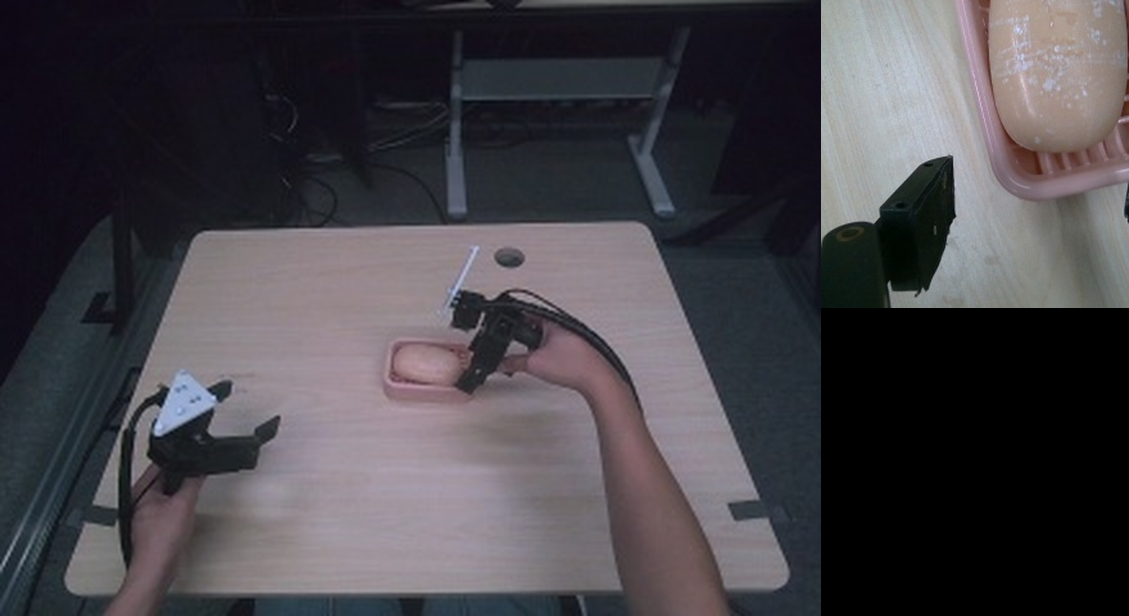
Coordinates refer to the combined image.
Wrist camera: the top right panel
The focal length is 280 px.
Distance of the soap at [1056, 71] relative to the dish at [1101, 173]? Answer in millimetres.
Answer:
The segment joining the dish at [1101, 173] and the soap at [1056, 71] has a length of 47 mm.
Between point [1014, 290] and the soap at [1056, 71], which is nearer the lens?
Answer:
Between the soap at [1056, 71] and point [1014, 290], the one that comes first in depth is the soap at [1056, 71].
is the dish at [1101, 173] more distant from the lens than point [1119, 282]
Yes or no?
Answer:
no
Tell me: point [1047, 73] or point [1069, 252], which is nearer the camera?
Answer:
Between point [1069, 252] and point [1047, 73], the nearer to the camera turns out to be point [1047, 73].
